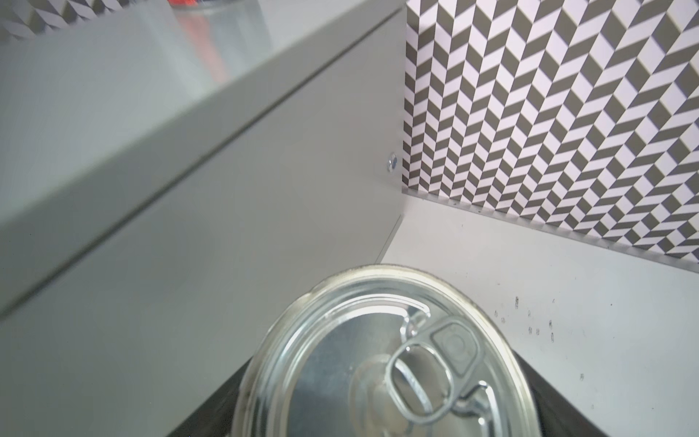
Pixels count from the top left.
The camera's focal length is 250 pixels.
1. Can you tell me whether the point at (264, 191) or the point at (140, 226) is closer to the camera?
The point at (140, 226).
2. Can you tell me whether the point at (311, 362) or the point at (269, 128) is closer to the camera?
The point at (311, 362).
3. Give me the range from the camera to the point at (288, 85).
Looks like 144 millimetres.
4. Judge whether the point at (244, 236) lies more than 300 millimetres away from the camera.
No.
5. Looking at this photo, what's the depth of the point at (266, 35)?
Around 144 millimetres.
